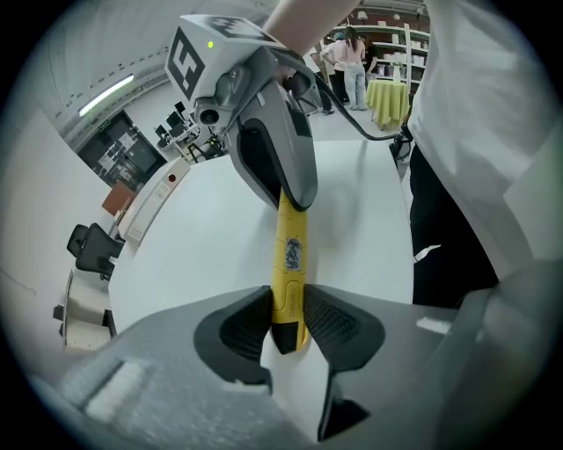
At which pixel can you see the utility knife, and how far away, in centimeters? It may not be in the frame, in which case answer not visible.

(x=291, y=255), 11.1 cm

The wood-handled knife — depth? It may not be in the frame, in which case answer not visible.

not visible

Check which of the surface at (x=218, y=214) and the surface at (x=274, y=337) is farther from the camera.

The surface at (x=218, y=214)

